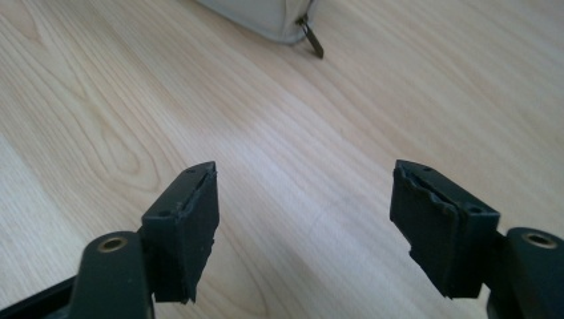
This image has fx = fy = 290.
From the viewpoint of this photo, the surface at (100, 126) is 14.8 cm away.
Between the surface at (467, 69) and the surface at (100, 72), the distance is 26.7 cm.
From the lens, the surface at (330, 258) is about 14.0 cm away.
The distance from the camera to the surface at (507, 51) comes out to 26.1 cm.
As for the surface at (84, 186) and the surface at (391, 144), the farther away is the surface at (391, 144).
